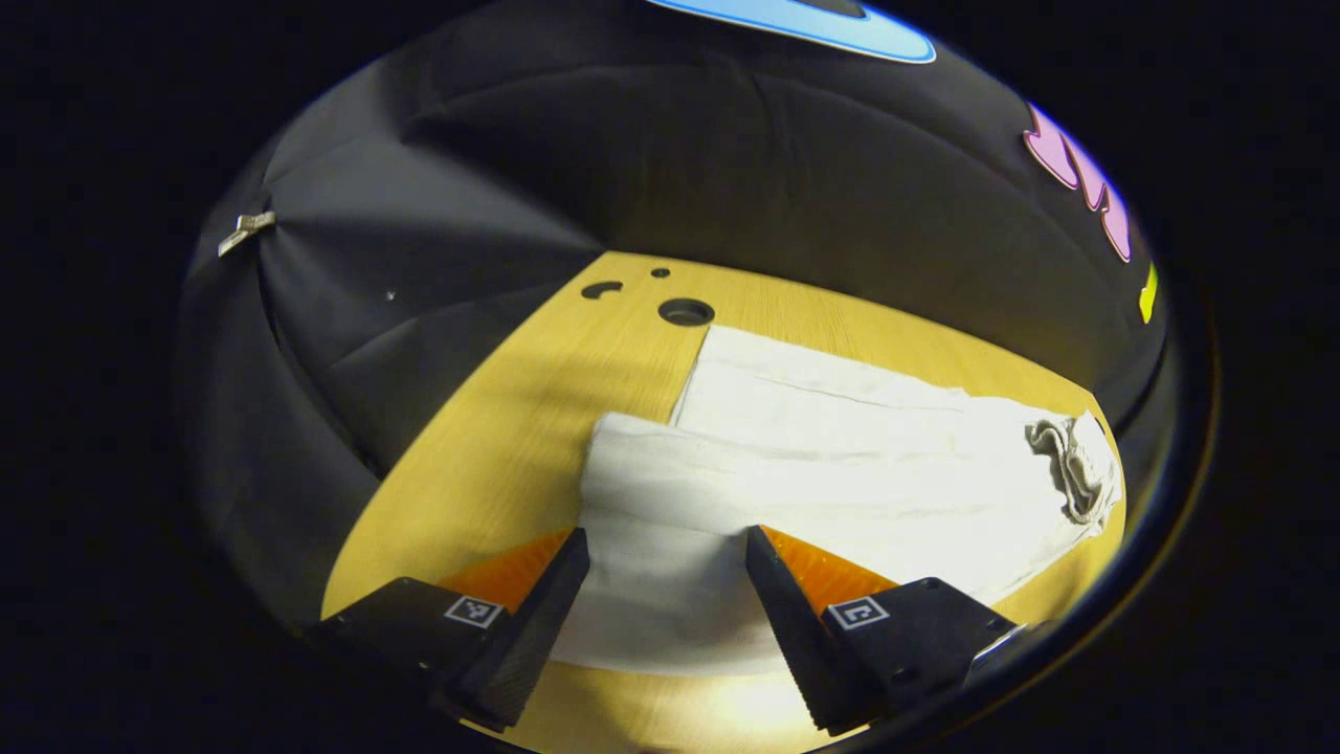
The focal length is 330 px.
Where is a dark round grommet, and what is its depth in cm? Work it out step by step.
Pixel: (686, 312)
Edge pixels: (659, 312), (714, 312)
Apparent span = 714 - 659 = 55 px
True span: about 5.2 cm
Depth = focal length * true span / apparent span = 330 * 5.2 / 55 = 31.2 cm
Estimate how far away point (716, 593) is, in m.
0.128
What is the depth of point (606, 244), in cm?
39.1
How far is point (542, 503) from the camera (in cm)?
16.1
